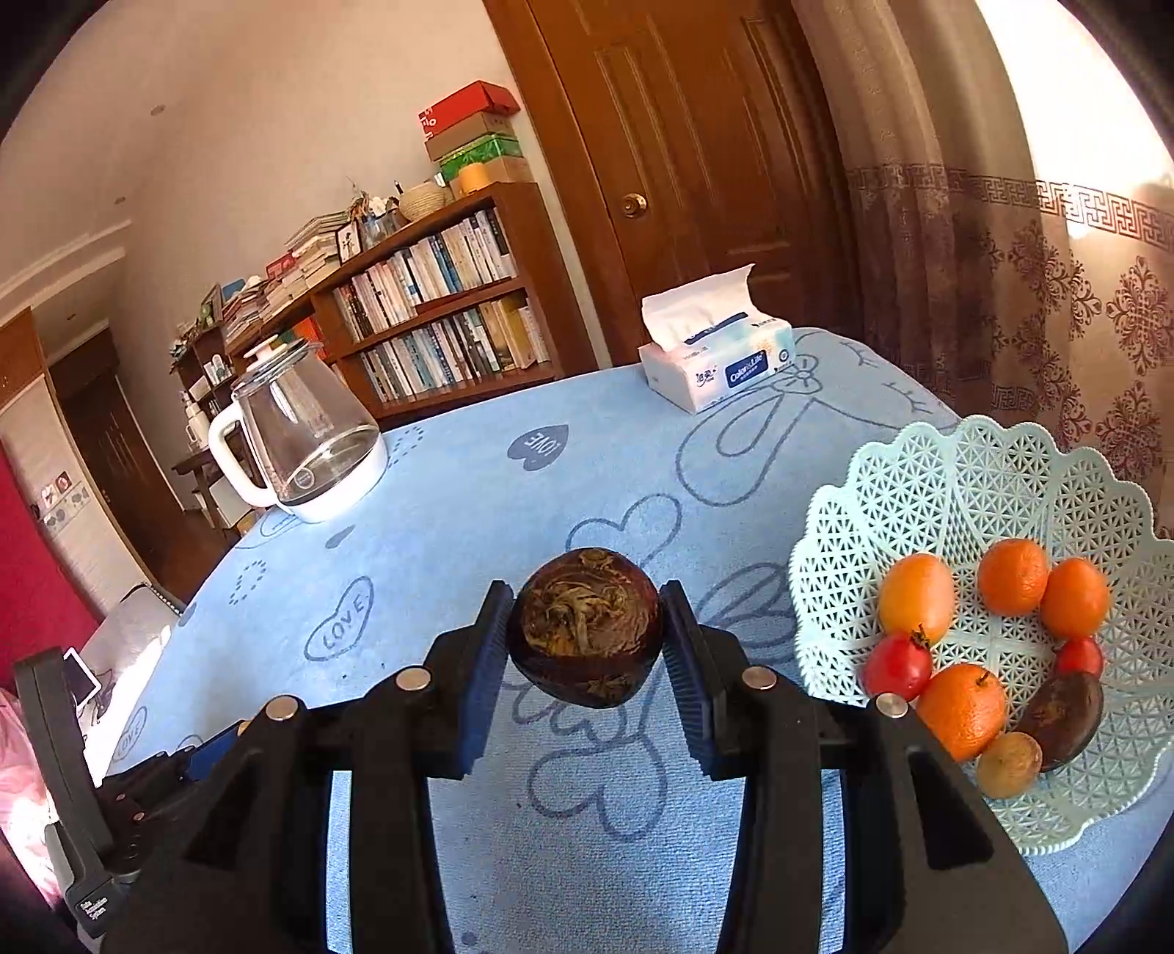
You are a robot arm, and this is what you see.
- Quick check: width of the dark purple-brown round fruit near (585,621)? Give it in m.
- ~0.038 m.
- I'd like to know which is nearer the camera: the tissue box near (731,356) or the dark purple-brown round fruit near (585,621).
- The dark purple-brown round fruit.
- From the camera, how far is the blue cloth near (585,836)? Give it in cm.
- ~14.1 cm.
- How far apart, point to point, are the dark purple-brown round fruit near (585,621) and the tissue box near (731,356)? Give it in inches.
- ~12.9 in.
